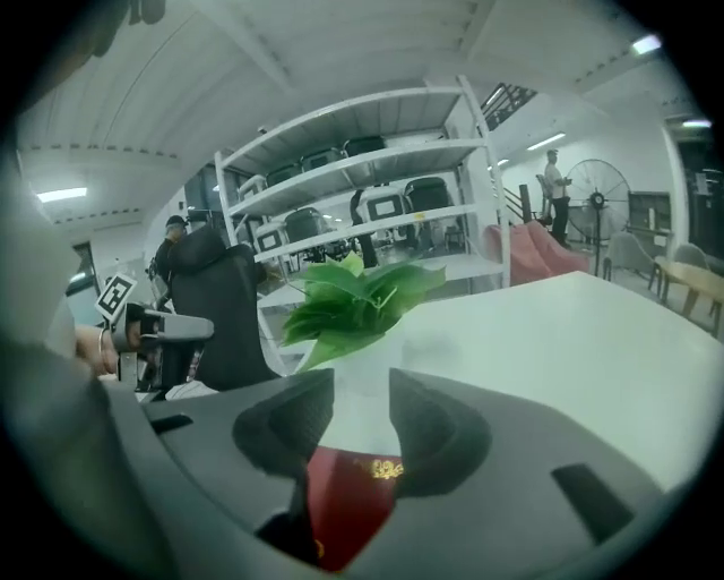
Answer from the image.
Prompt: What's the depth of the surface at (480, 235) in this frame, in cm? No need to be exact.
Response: 127 centimeters

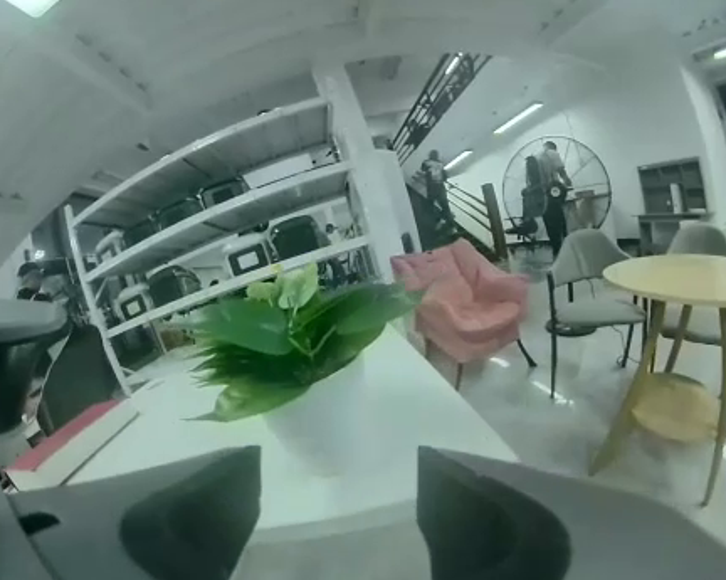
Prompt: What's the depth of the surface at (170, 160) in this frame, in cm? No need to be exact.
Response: 118 centimeters

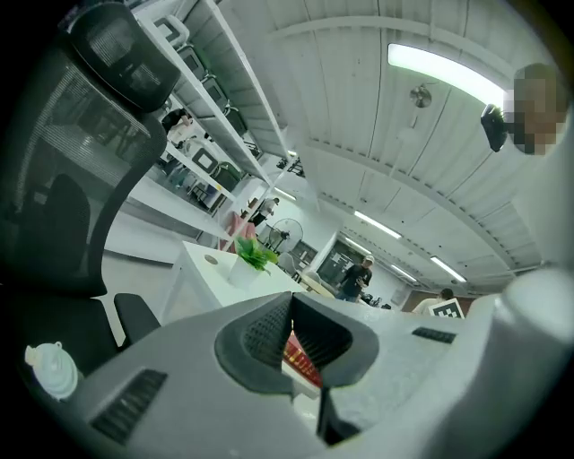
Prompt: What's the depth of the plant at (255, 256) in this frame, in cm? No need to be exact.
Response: 43 centimeters

